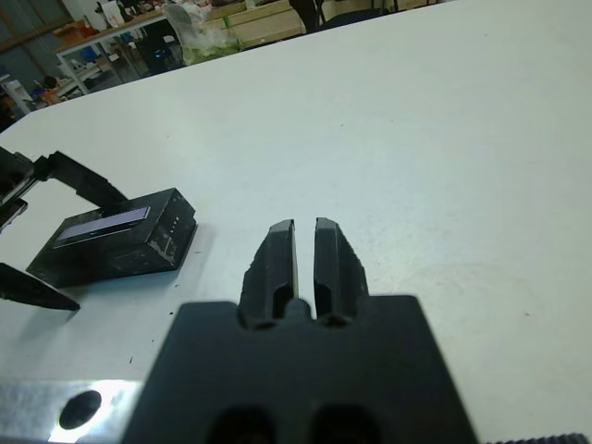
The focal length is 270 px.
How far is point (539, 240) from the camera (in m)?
0.15
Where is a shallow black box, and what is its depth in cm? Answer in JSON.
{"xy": [111, 254], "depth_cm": 18.7}
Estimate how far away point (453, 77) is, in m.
0.30
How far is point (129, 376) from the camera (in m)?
0.15
